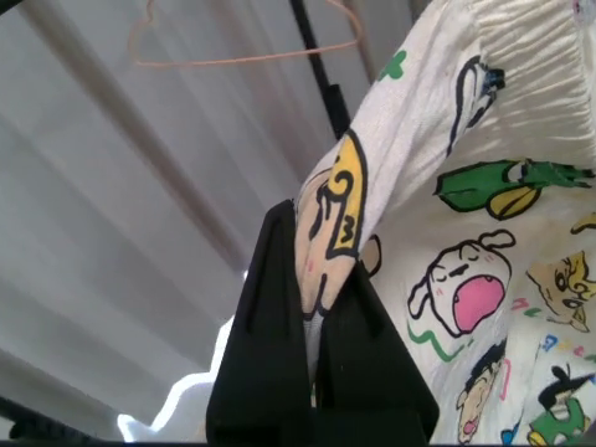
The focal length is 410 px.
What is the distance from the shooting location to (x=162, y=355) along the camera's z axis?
44.31 inches

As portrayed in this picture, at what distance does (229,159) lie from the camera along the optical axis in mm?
1122

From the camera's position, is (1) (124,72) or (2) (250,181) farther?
(2) (250,181)

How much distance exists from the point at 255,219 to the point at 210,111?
371 millimetres

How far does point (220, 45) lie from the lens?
1.013 metres

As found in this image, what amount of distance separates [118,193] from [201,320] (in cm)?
48.0

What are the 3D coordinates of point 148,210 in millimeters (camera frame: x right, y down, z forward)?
(-382, -33, 999)

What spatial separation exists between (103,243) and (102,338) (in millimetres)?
253

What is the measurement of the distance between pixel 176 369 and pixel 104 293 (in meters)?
0.354

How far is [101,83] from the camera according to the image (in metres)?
0.842

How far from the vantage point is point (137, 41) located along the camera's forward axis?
0.873m

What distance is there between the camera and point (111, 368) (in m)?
1.025

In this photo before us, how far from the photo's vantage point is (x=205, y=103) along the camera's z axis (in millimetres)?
1026

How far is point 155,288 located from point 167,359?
0.231m

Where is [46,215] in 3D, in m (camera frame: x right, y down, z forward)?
(-0.540, -0.017, 0.819)

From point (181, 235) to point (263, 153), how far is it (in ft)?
1.151

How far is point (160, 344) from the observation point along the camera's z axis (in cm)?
111.6

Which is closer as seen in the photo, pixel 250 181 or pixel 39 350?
pixel 39 350

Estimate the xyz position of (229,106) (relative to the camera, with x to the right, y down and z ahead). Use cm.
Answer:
(-18.6, -31.4, 107.0)

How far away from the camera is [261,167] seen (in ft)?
4.019
